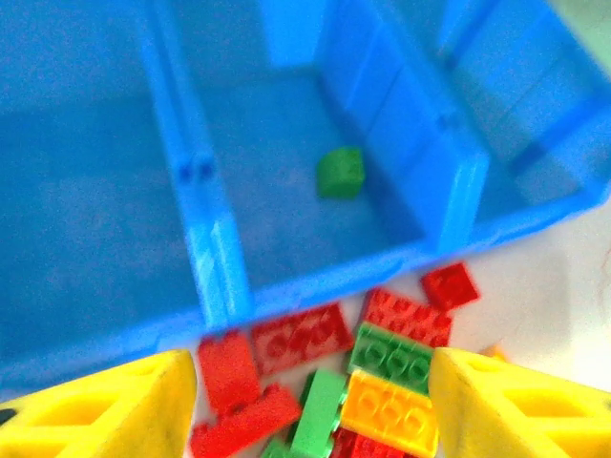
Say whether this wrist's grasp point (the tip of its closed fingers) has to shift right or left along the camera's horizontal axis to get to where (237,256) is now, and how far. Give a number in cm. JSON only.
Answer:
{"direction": "left", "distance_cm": 3.6}

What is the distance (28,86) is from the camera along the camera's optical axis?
28.2 cm

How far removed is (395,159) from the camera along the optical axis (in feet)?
0.917

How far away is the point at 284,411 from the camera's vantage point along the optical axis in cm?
21.9

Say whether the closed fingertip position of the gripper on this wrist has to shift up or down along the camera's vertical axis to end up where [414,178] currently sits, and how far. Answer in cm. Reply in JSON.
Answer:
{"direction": "up", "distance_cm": 7.0}

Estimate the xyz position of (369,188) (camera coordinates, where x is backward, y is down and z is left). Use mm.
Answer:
(-325, -35, -55)

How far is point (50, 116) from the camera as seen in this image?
0.304m

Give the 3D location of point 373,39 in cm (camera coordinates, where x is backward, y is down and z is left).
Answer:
(-27.0, -13.7, -4.9)

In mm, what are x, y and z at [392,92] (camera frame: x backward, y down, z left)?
(-264, -96, -61)

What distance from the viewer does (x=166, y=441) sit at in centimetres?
7.8

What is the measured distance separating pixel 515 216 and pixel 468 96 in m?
0.170

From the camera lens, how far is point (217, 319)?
0.665ft

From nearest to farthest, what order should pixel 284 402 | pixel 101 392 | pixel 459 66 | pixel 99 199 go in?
pixel 101 392 → pixel 284 402 → pixel 99 199 → pixel 459 66

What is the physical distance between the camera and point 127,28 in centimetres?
27.2

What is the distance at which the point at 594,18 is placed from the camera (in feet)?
1.418

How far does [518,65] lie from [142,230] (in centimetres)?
34.9

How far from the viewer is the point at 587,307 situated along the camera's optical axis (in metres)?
0.321

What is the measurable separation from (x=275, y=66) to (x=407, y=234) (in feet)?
0.653

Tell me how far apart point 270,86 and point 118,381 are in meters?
0.329

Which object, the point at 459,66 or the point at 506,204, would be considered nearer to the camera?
the point at 506,204

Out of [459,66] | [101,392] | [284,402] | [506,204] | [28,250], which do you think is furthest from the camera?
[459,66]

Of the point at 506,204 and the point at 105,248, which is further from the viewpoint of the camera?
the point at 506,204

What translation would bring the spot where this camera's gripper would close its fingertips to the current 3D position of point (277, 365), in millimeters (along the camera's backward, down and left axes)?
(-151, 55, 20)

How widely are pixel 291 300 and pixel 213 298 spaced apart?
0.166 ft

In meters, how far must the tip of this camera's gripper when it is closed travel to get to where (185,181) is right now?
0.122

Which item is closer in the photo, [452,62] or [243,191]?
[243,191]

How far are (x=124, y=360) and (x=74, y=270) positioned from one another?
0.310 feet
